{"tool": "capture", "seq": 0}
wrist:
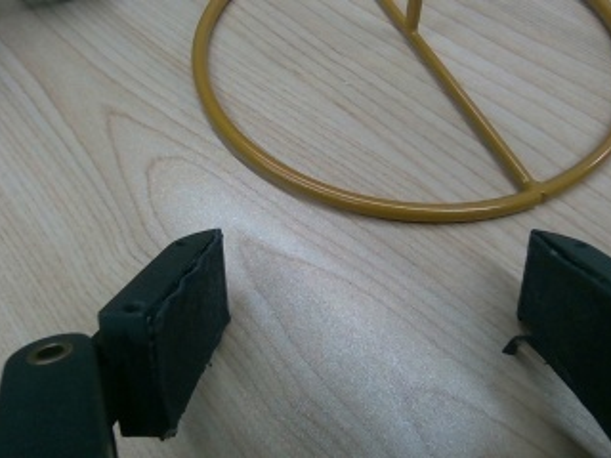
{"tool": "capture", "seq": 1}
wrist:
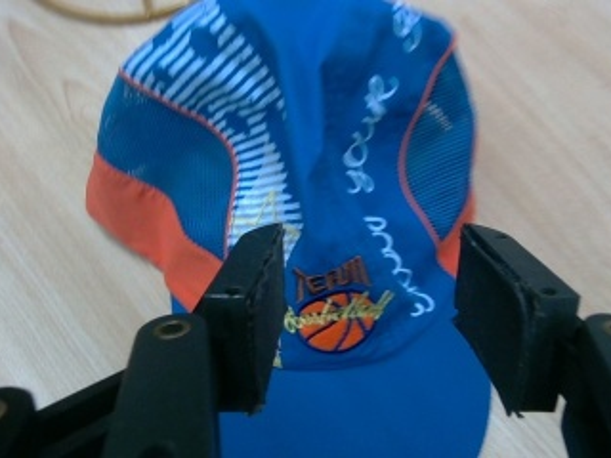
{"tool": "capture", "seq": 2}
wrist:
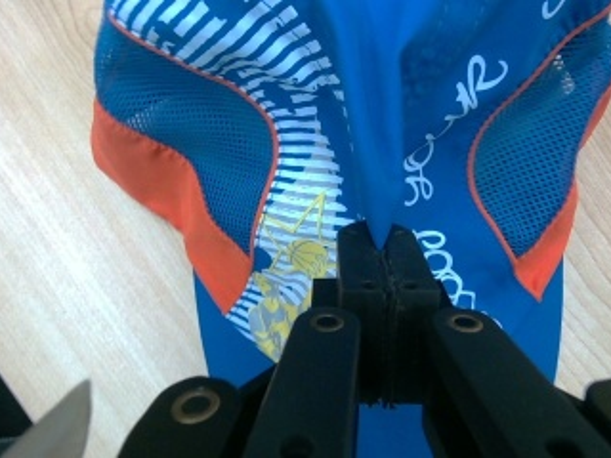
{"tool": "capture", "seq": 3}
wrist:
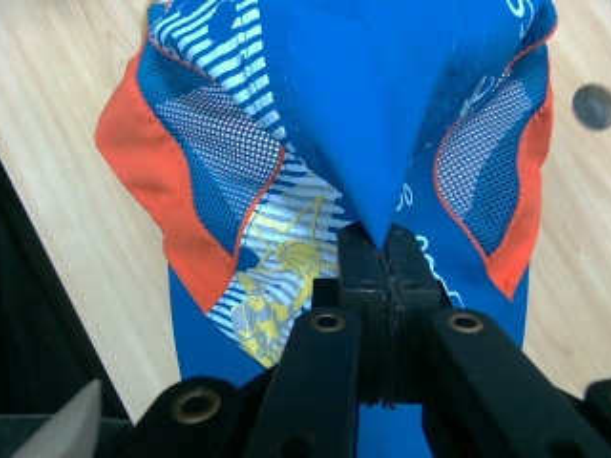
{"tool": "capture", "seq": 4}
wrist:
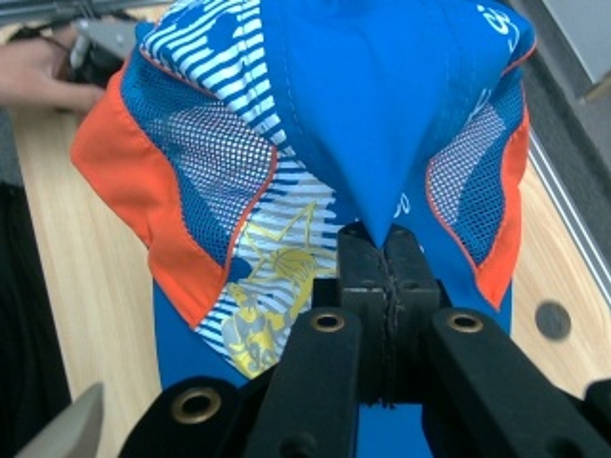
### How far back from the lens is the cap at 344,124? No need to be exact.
10 cm.

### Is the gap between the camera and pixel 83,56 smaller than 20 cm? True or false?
False.

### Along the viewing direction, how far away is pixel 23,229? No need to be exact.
47 cm.

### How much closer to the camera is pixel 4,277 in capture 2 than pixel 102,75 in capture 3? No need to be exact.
18 cm.

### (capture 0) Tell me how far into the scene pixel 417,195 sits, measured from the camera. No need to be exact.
12 cm.

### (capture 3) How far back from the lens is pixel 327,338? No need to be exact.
7 cm.

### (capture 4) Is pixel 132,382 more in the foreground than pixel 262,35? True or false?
False.

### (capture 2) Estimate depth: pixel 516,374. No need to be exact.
6 cm.

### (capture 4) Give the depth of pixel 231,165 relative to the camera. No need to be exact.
12 cm.

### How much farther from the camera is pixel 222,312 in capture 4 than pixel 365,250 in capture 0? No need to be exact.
3 cm.

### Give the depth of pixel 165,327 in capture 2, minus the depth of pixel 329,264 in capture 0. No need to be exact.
8 cm.

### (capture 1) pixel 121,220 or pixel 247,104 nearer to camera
Pixel 247,104.

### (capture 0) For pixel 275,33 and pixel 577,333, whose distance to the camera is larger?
Pixel 275,33.

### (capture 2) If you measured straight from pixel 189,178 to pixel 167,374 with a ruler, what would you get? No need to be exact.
9 cm.

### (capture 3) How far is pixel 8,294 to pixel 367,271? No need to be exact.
41 cm.

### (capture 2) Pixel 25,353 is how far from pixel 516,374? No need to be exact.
21 cm.

